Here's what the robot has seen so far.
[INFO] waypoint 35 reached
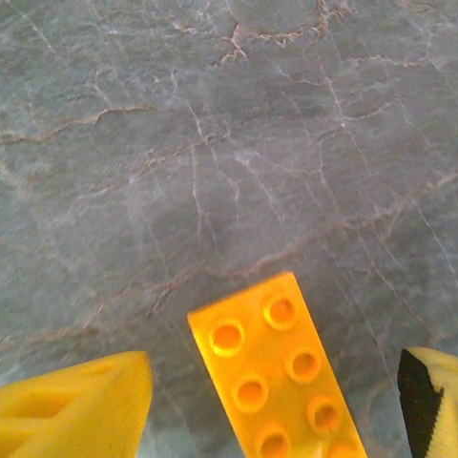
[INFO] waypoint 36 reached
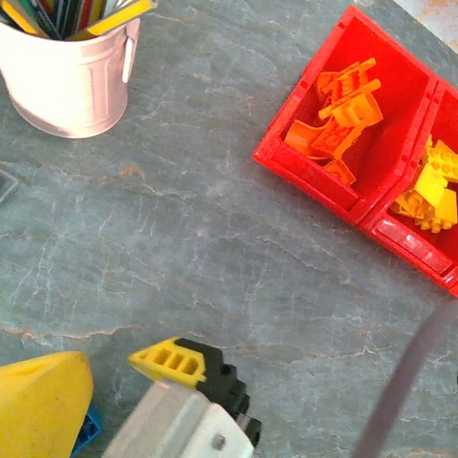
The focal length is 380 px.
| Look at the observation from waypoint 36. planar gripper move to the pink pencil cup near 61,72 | Left 13.6 centimeters, up 5.9 centimeters. |
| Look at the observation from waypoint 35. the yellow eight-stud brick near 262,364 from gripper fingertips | 0.8 centimeters. |
